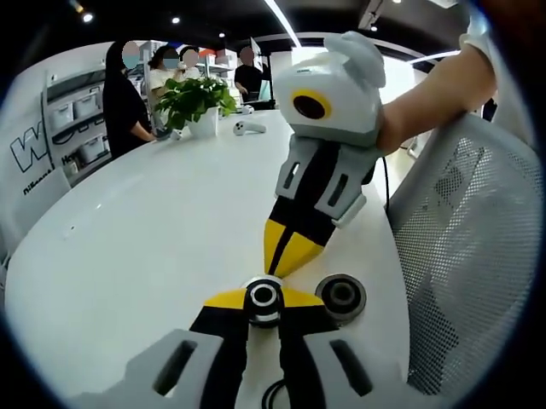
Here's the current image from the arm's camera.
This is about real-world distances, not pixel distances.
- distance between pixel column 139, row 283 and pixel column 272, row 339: 15cm
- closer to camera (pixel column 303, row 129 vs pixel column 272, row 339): pixel column 272, row 339
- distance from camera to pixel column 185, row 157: 49cm
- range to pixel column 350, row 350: 5cm
